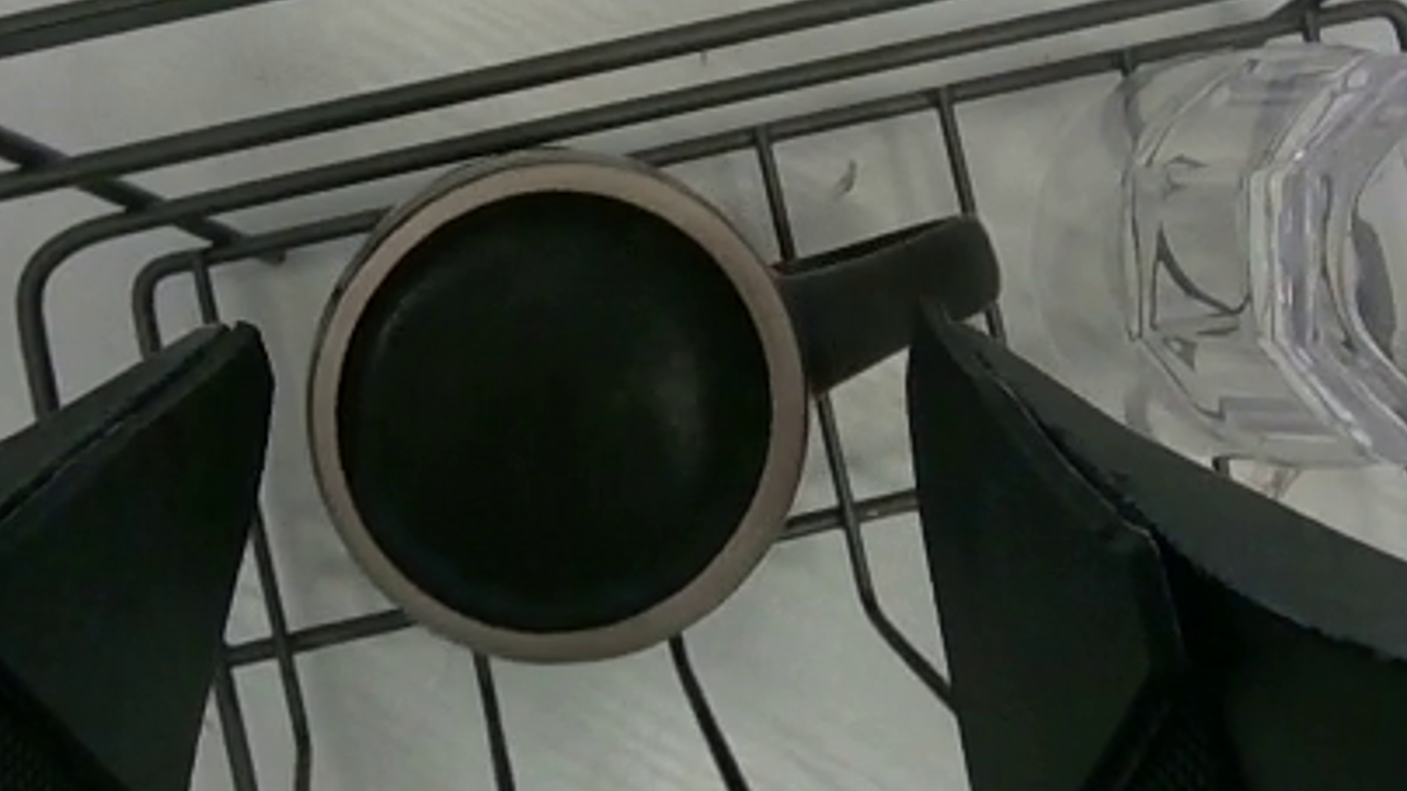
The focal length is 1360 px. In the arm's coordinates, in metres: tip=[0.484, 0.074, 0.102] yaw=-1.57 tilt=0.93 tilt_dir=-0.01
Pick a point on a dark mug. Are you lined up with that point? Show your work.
Dark mug: pixel (569, 374)
Spot straight below the gripper: (573, 426)
Gap right in the picture ≈ -0.001 m
Gap up in the picture ≈ 0.006 m
Picture right, in the arm's axes = (cos(yaw), sin(yaw)) = (cos(-1.57), sin(-1.57)) = (0.001, -1.000)
Picture up, in the arm's axes = (-sin(yaw), cos(yaw)) = (1.000, 0.001)
Move = gap right × picture right + gap up × picture up = -0.001 × (0.001, -1.000) + 0.006 × (1.000, 0.001) = (0.006, 0.001) m
New position = tip + move = (0.484, 0.074) + (0.006, 0.001) = (0.490, 0.075) m
Length of the move = √(0.006² + 0.001²) = 0.006 m
Lined up (within 0.02 m)? 0.006 < 0.02, so yes
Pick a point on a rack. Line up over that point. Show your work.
Rack: pixel (1011, 60)
Spot straight below the gripper: (573, 426)
Gap right in the picture ≈ 0.073 m
Gap up in the picture ≈ 0.056 m
Picture right, in the arm's axes = (cos(yaw), sin(yaw)) = (cos(-1.57), sin(-1.57)) = (0.001, -1.000)
Picture up, in the arm's axes = (-sin(yaw), cos(yaw)) = (1.000, 0.001)
Move = gap right × picture right + gap up × picture up = 0.073 × (0.001, -1.000) + 0.056 × (1.000, 0.001) = (0.056, -0.073) m
New position = tip + move = (0.484, 0.074) + (0.056, -0.073) = (0.540, 0.001) m
Length of the move = √(0.056² + (-0.073)²) = 0.092 m
Lined up before the move (within 0.02 m)? 0.092 ≥ 0.02, so no
